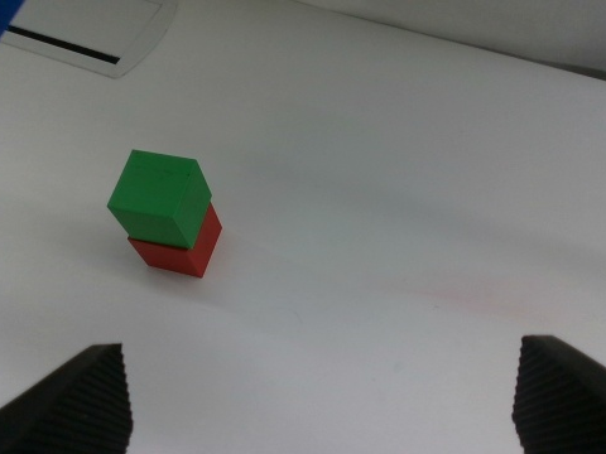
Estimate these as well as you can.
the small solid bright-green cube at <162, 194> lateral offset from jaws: 10.7 centimetres left
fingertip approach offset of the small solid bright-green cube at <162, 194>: 28.1 centimetres
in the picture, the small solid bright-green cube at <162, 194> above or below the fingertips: above
